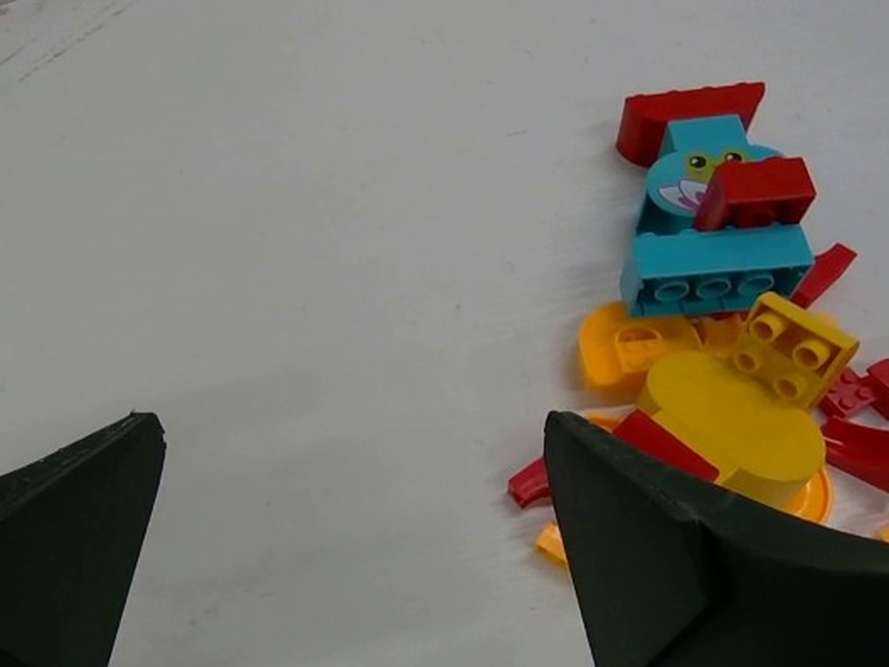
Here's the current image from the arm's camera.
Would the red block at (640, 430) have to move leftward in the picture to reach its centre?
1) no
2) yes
2
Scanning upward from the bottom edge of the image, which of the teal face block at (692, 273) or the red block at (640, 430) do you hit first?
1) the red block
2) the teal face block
1
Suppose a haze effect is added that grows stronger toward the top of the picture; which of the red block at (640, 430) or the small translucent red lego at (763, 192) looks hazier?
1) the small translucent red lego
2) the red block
1
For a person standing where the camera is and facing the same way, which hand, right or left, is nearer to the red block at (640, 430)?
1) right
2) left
1
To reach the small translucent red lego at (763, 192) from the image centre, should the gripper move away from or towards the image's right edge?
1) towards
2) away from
1
